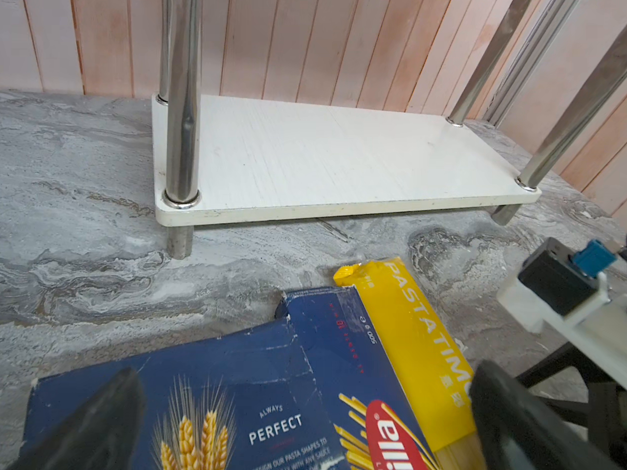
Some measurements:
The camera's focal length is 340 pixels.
what's the forward distance to the Barilla spaghetti box at (233, 419) from the fingertips along the gripper's axis
Give it in mm. 38 millimeters
How do I reposition the tool tip sideways and up or down so it's aimed at the Barilla spaghetti box at (233, 419) (mm)? 36 millimeters left, 82 millimeters down
